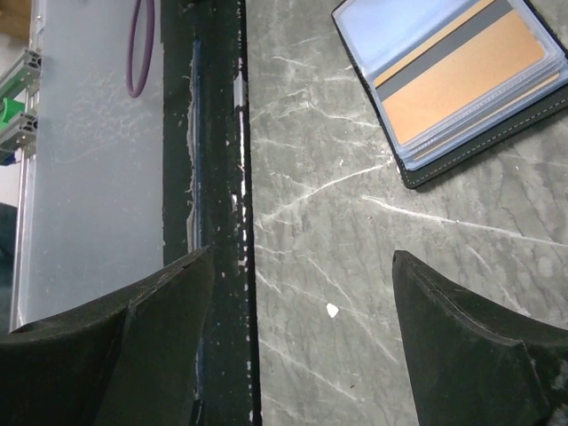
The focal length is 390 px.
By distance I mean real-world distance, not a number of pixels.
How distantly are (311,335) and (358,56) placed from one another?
0.20 meters

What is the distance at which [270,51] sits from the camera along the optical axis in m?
0.33

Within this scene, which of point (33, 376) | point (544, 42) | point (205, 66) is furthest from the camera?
point (205, 66)

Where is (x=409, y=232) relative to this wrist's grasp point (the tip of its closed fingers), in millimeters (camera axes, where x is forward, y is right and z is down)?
(85, 72, -6)

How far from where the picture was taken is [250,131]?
339mm

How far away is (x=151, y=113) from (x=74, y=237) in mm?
224

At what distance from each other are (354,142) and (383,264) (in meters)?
0.09

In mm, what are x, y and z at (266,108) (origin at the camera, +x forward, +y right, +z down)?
(329, -14, -89)

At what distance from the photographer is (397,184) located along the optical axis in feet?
0.80

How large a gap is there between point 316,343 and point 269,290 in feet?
0.19

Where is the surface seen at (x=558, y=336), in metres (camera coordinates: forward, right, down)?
(0.064, 0.048, 0.022)

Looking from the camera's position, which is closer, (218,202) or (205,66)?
(218,202)

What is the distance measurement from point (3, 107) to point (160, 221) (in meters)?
0.60

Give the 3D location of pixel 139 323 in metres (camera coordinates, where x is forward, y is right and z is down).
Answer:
(0.091, -0.033, 0.025)

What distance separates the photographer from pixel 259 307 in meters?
0.31

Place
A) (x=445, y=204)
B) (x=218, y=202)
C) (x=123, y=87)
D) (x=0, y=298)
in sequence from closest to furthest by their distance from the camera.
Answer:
(x=445, y=204) → (x=218, y=202) → (x=123, y=87) → (x=0, y=298)

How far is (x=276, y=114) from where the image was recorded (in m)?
0.32

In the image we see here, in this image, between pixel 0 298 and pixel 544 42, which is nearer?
pixel 544 42

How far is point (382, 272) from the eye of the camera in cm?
24.3

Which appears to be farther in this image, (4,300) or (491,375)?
(4,300)

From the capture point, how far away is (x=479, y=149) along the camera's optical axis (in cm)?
20.3

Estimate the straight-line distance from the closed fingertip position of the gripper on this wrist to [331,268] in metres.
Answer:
0.12

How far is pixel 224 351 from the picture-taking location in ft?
1.08

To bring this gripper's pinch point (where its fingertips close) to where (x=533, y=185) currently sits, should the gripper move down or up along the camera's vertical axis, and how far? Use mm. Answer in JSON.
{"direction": "up", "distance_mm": 32}

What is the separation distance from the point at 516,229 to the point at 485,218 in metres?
0.02

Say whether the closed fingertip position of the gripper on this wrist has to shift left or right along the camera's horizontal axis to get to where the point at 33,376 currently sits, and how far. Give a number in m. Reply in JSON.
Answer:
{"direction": "left", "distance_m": 0.043}

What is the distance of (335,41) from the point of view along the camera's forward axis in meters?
0.29
